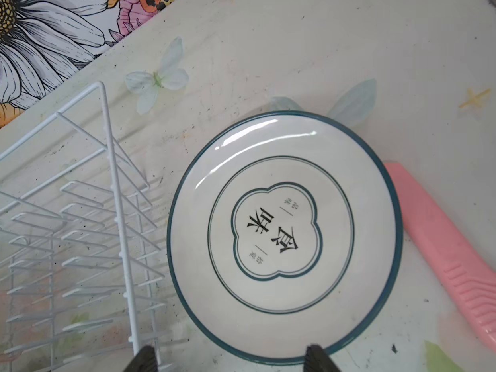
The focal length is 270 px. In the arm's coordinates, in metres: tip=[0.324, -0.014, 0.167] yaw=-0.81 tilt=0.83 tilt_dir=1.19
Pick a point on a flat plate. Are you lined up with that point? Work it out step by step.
Flat plate: at (286, 235)
Where the gripper would land, going straight down: (296, 319)
Offset right in the image ≈ -0.006 m
Offset up in the image ≈ 0.064 m
Image right, in the arm's axes = (cos(yaw), sin(yaw)) = (cos(-0.81), sin(-0.81)) = (0.689, -0.724)
Image up, in the arm's axes = (-sin(yaw), cos(yaw)) = (0.724, 0.689)
Move = offset right × image right + offset up × image up = -0.006 × (0.689, -0.724) + 0.064 × (0.724, 0.689) = (0.042, 0.048) m
New position = tip + move = (0.324, -0.014) + (0.042, 0.048) = (0.366, 0.034) m
Distance to move = √(0.042² + 0.048²) = 0.064 m
Lined up (within 0.02 m)? 0.064 ≥ 0.02, so no
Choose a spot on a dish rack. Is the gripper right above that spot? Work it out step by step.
Dish rack: at (86, 243)
Where the gripper would land, going straight down: (296, 319)
Offset right in the image ≈ -0.277 m
Offset up in the image ≈ 0.076 m
Image right, in the arm's axes = (cos(yaw), sin(yaw)) = (cos(-0.81), sin(-0.81)) = (0.689, -0.724)
Image up, in the arm's axes = (-sin(yaw), cos(yaw)) = (0.724, 0.689)
Move = offset right × image right + offset up × image up = -0.277 × (0.689, -0.724) + 0.076 × (0.724, 0.689) = (-0.136, 0.253) m
New position = tip + move = (0.324, -0.014) + (-0.136, 0.253) = (0.188, 0.239) m
Distance to move = √((-0.136)² + 0.253²) = 0.287 m
Lined up (within 0.02 m)? 0.287 ≥ 0.02, so no
